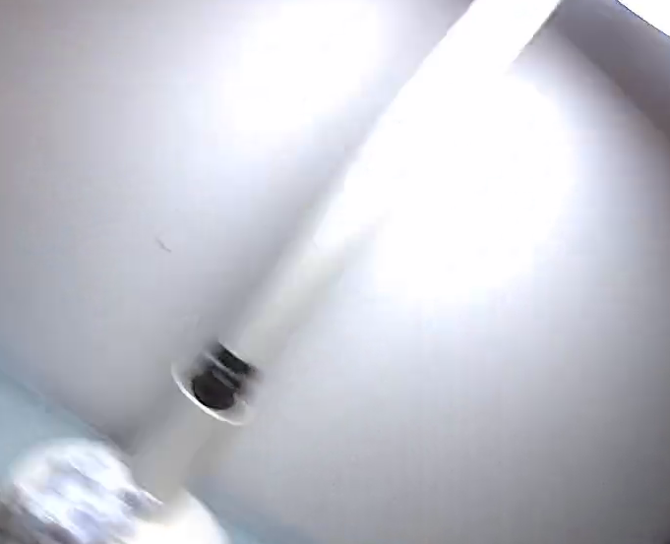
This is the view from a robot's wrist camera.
From this vantage point, how far off is the spot @ (77, 130)? [centimeters] Round it. Write numbers in words.
thirty-nine centimetres
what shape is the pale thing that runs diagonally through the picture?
long and narrow, like a rod
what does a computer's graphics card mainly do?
it handles the processing needed to draw images and video on the screen.
Length of the straight line joining point (425, 369) and point (91, 290)? [centimeters] Round it. Write numbers in words.
twenty-five centimetres
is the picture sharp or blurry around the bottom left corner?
it's blurry there, so the whitish thing in that corner is hard to make out.
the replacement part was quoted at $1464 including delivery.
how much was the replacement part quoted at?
$1464
distance point (406, 353) and point (386, 453)
[centimeters] Round it. Write numbers in words.
eight centimetres
Can you estimate how far point (478, 233) is from the spot @ (77, 130)? [centimeters] Round it. Write numbers in words.
twenty-eight centimetres
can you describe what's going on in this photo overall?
a long pale rod-like object with a dark band near its lower end crosses in front of a plain greyish surface. there are bright patches of glare on the surface, and a blurry whitish, shiny-looking thing sits in the bottom left corner.
